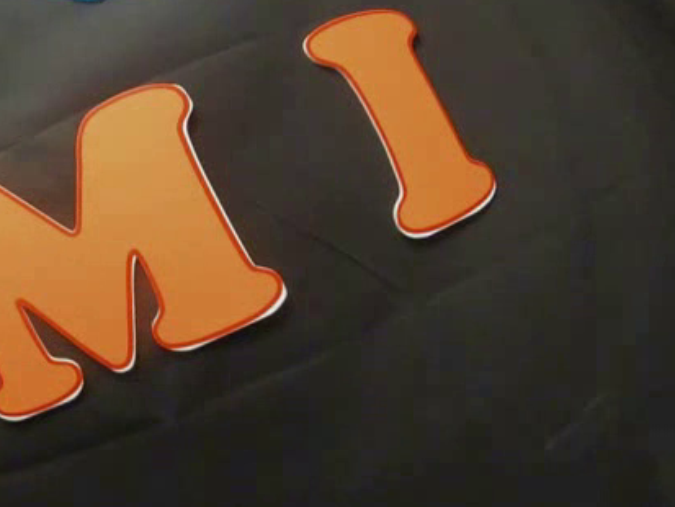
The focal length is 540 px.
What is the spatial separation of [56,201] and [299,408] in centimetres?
37.6

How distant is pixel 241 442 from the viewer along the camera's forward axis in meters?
0.563

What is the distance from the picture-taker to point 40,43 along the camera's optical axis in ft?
1.584

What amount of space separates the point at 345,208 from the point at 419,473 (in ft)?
1.282

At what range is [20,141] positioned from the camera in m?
0.474

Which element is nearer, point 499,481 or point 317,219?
point 317,219

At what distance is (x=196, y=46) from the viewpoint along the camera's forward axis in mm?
538

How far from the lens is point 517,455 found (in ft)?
2.297

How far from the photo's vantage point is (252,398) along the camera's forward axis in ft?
1.849

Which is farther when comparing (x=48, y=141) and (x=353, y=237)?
(x=353, y=237)

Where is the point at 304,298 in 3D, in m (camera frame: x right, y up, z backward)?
(-0.036, -0.055, -0.575)

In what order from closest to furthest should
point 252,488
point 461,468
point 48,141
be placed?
point 48,141 → point 252,488 → point 461,468

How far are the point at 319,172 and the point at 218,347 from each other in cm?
24.3

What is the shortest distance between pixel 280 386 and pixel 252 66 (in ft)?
1.325

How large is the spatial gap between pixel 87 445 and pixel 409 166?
52.4 cm

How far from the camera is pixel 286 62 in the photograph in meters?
0.570

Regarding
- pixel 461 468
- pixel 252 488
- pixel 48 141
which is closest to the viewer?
pixel 48 141

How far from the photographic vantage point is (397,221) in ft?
2.002

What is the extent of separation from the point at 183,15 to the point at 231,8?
0.186 ft

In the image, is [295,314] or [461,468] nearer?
[295,314]

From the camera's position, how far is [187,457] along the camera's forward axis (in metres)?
0.544

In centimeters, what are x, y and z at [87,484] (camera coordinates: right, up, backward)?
(-27.3, -31.2, -50.8)

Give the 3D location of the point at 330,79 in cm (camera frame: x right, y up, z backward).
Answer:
(1.0, 22.3, -58.6)
